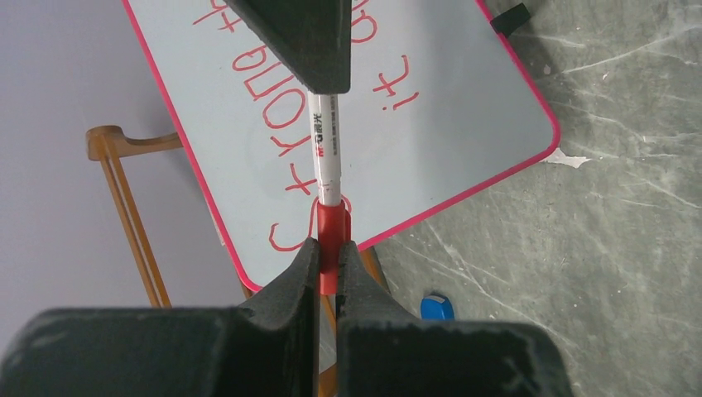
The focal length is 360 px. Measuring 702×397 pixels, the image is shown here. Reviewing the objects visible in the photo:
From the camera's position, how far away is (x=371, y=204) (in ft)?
0.986

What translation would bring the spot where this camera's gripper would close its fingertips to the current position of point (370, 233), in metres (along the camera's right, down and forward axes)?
(0.023, 0.010, 0.148)

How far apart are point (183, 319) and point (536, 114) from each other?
334 mm

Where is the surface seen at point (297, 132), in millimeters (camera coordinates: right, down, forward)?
(-46, -60, 313)

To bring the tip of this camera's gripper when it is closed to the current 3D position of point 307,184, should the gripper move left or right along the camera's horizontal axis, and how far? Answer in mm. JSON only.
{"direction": "left", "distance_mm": 30}

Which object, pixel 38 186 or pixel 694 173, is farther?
pixel 38 186

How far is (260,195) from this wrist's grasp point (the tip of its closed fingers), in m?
0.173

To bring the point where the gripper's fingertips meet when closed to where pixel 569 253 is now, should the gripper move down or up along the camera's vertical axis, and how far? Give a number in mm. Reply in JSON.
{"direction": "down", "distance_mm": 34}

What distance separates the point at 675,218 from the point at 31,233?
2.578 feet

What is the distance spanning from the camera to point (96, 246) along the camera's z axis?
0.589m

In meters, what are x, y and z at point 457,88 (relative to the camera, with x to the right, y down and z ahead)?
(0.094, -0.098, 0.312)

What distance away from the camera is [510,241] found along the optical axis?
1.291 ft

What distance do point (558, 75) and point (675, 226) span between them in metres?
0.155

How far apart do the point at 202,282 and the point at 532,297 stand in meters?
0.587

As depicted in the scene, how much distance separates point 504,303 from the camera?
41.9 cm

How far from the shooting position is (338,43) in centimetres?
10.5

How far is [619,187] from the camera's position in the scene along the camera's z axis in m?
0.304

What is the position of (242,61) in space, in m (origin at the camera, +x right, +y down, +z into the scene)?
(-0.098, -0.127, 0.325)

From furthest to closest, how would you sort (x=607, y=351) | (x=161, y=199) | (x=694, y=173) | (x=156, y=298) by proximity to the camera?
(x=161, y=199), (x=156, y=298), (x=607, y=351), (x=694, y=173)

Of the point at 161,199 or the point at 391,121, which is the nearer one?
the point at 391,121

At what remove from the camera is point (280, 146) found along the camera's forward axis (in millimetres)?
311

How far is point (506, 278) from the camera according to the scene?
0.409m

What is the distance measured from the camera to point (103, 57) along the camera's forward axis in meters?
0.577

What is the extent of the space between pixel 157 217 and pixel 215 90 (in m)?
0.416

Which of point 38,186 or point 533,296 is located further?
point 38,186

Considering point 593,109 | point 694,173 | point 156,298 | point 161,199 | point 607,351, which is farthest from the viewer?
point 161,199

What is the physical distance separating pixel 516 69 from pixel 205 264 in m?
0.633
